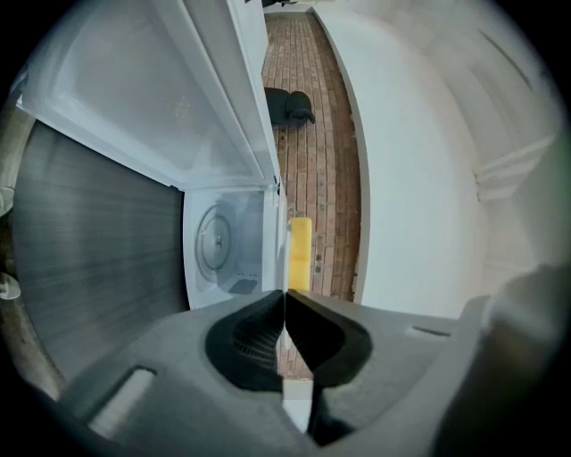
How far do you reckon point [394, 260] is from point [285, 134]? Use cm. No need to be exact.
about 99 cm

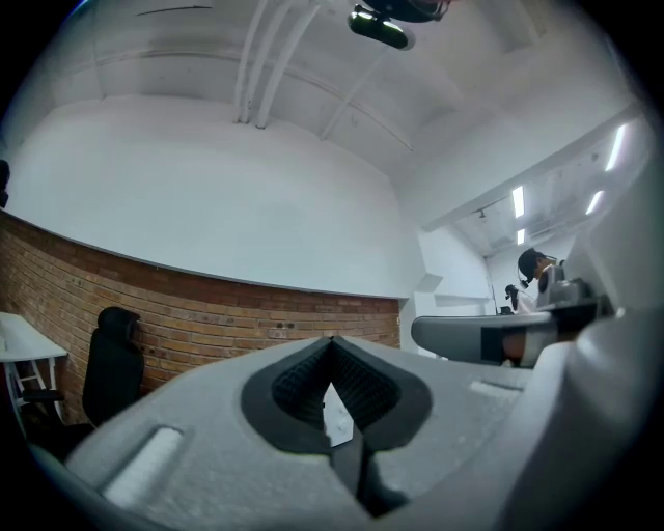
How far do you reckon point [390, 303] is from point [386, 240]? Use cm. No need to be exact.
about 62 cm

